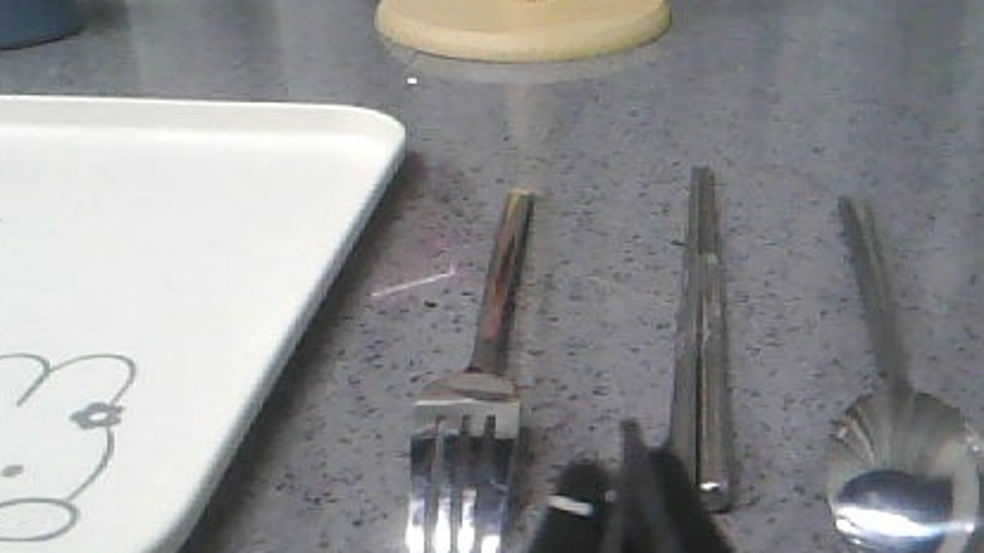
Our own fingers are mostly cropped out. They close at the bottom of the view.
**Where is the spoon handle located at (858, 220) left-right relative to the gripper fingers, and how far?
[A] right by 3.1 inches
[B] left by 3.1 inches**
A

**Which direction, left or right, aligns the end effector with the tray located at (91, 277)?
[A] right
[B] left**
B

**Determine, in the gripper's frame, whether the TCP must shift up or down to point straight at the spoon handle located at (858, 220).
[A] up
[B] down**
B

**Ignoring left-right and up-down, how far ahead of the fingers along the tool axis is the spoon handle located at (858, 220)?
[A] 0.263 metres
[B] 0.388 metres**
A

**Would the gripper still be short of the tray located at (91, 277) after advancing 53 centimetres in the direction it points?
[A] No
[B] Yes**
A

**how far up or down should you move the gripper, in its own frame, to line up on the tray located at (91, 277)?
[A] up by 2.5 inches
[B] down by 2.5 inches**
B

